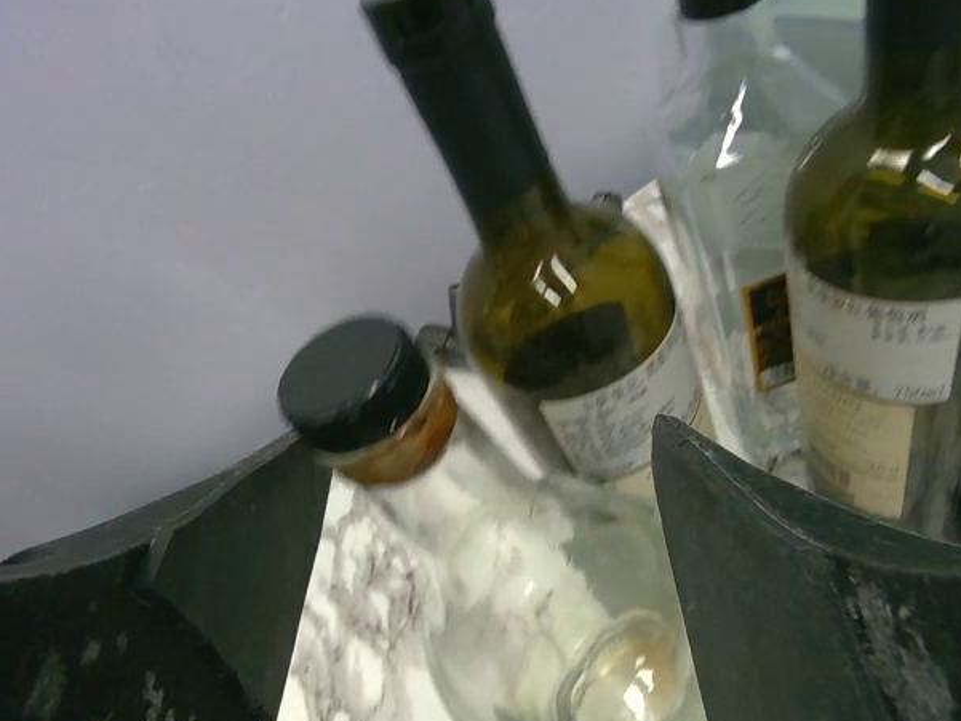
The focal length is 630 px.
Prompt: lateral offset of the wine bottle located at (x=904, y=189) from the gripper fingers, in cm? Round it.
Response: 11 cm right, approximately.

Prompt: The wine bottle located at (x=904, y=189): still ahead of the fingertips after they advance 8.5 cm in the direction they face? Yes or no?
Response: no

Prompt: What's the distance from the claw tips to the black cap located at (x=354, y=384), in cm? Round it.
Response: Around 5 cm to the black cap located at (x=354, y=384).

